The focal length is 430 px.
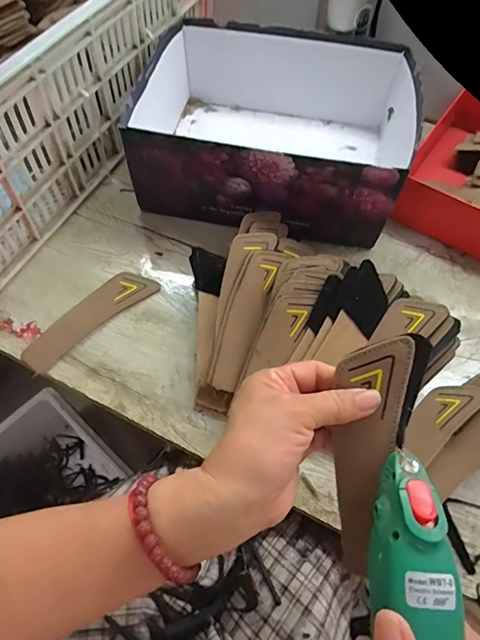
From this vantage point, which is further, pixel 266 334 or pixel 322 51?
pixel 322 51

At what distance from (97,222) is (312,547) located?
17.49 inches

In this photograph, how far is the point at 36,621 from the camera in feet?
0.760

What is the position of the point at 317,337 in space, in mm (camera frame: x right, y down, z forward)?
(73, 16, 407)

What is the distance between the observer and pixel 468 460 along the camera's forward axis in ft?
1.208

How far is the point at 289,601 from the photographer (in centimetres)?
35.9

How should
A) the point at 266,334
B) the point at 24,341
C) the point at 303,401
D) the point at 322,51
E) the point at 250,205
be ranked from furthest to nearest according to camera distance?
the point at 322,51
the point at 250,205
the point at 24,341
the point at 266,334
the point at 303,401

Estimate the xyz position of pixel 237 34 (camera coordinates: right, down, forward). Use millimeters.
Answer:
(-4, -404, 610)

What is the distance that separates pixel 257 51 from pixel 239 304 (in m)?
0.428

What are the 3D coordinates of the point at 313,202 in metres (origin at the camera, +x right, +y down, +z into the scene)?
(0.083, -0.132, 0.486)

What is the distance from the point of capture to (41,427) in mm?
844

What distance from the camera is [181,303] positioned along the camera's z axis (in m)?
0.484

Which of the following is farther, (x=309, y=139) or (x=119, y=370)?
(x=309, y=139)

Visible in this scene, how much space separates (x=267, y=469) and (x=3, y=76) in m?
0.400

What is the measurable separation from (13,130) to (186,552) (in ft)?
1.368

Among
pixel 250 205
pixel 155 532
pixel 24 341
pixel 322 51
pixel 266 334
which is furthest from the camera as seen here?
pixel 322 51

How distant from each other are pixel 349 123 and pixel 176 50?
276 mm

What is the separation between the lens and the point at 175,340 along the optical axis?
0.458 m

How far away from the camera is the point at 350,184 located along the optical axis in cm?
45.4

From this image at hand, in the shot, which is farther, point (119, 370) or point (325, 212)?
point (325, 212)

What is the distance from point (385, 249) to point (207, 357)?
0.908ft

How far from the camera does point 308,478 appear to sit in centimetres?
39.0

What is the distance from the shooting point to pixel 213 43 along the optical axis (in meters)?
0.616
